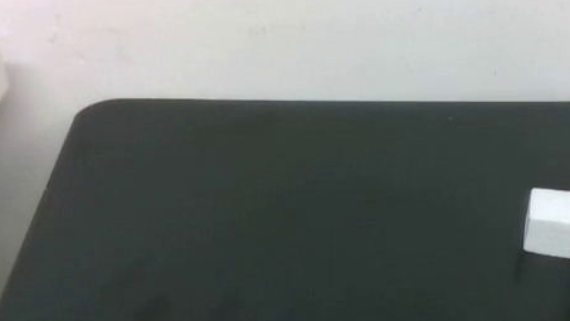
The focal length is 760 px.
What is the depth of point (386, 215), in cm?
51.7
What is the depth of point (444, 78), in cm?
64.6
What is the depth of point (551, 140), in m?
0.610
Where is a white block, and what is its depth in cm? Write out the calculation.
Position in the image: (554, 223)
Edge pixels: (551, 255), (558, 190)
Size in pixels = √((558 − 551)² + (255 − 190)²) = 65 px
Physical size ≈ 4.3 cm
Depth = focal length × physical size / size in pixels = 760 × 4.3 / 65 = 50.3 cm
